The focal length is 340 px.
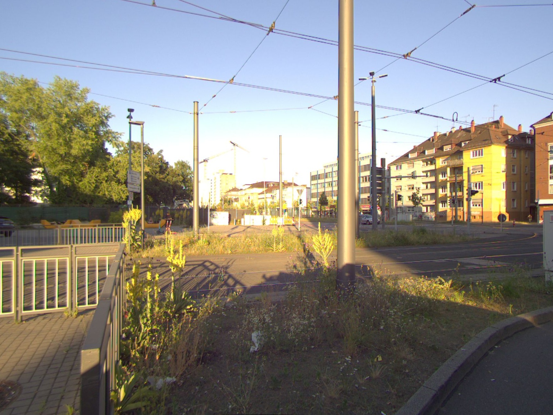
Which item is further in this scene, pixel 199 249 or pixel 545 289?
pixel 199 249

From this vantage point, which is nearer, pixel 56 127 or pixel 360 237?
pixel 360 237

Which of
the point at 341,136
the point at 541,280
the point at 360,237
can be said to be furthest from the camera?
the point at 360,237

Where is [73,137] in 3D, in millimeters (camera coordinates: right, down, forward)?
(-28823, -9575, 47253)

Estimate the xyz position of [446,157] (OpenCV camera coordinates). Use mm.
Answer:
(39510, -11156, 80899)

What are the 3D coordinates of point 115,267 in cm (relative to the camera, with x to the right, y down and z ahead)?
(-419, 151, 870)

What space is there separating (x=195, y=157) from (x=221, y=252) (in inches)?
228

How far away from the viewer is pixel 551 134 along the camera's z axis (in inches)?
2357

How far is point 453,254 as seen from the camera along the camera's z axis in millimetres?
11538

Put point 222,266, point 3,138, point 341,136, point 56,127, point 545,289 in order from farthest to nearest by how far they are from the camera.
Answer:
point 3,138, point 56,127, point 222,266, point 545,289, point 341,136

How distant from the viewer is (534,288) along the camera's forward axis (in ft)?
20.7

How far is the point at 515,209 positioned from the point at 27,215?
85.3 m

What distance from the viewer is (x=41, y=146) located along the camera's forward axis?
4603cm

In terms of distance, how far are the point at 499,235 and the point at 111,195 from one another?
53.7 metres

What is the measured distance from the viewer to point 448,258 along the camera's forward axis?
10.8 m

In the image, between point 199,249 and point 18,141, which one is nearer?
point 199,249

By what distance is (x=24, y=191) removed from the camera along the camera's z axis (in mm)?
55478

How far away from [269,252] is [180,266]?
3987mm

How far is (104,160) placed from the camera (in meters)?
60.1

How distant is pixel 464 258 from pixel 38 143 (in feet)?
176

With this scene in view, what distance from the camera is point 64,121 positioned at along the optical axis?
52.1 meters

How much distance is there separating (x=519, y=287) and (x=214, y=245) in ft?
30.1

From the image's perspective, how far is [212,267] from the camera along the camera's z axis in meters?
8.64
